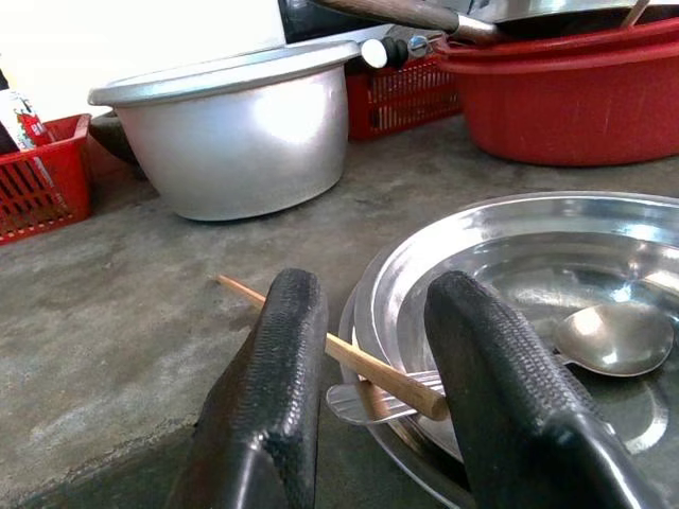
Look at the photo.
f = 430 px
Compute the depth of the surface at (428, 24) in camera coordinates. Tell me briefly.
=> Approximately 27.8 cm.
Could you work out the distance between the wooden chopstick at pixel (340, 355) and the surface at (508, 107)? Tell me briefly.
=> Roughly 28.7 cm.
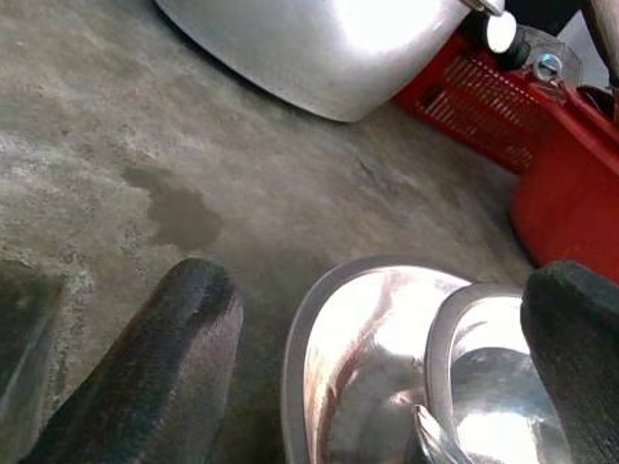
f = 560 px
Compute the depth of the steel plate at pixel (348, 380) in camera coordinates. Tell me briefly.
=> Approximately 14.4 cm.
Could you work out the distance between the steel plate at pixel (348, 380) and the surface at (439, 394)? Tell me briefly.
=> Roughly 3.0 cm.
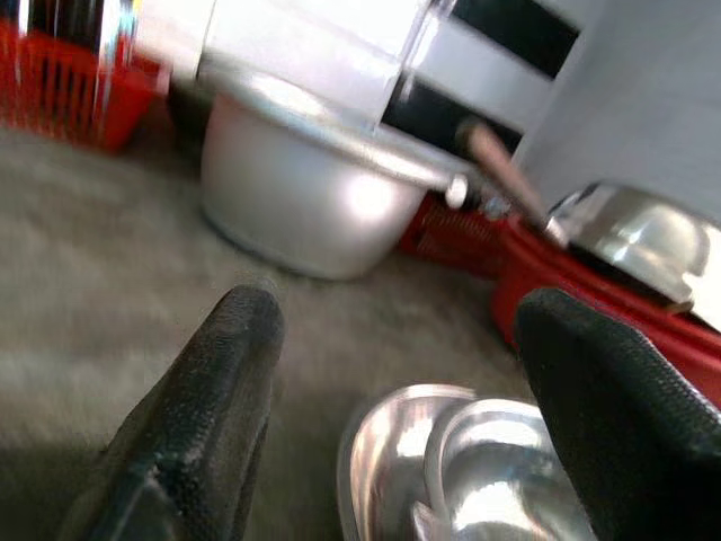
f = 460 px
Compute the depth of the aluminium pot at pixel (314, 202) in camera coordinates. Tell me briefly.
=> Approximately 33.7 cm.
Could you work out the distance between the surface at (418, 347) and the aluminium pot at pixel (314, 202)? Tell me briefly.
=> Roughly 13.7 cm.
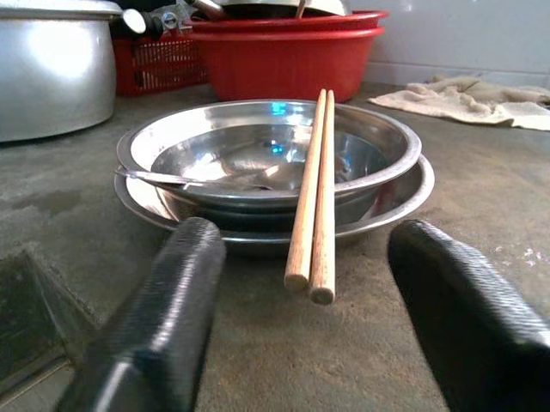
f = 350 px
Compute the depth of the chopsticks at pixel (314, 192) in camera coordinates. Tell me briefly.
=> Approximately 11.8 cm.
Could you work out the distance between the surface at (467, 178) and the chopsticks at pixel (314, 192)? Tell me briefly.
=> Roughly 19.2 cm.
